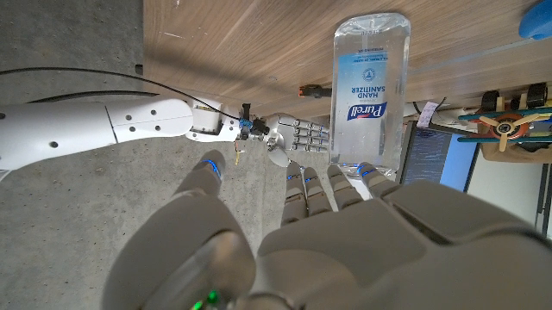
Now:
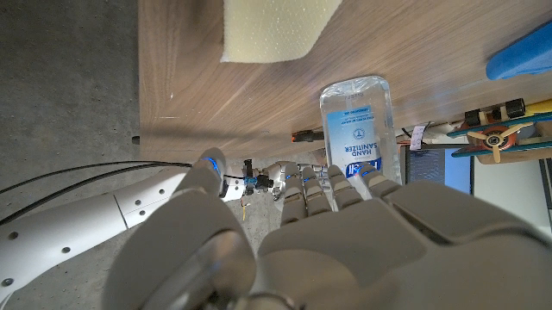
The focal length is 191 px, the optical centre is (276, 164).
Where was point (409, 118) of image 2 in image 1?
[423, 88]
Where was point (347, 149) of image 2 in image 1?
[353, 90]
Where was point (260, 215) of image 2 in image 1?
[256, 172]
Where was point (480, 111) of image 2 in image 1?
[499, 96]
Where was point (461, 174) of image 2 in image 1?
[462, 161]
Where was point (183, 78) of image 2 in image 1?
out of view
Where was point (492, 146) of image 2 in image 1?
[501, 134]
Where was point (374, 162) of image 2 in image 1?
[379, 106]
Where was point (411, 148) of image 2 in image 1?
[419, 125]
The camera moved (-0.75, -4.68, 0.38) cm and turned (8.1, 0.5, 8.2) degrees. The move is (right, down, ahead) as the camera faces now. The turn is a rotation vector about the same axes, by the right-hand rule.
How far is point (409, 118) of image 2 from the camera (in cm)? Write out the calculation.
Match in image 1: (423, 88)
Lens distortion: small, but non-square pixels can throw off triangulation
Estimated depth ~ 52.1 cm
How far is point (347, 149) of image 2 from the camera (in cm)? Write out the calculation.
Match in image 1: (353, 90)
Lens distortion: small, but non-square pixels can throw off triangulation
Estimated depth ~ 25.4 cm
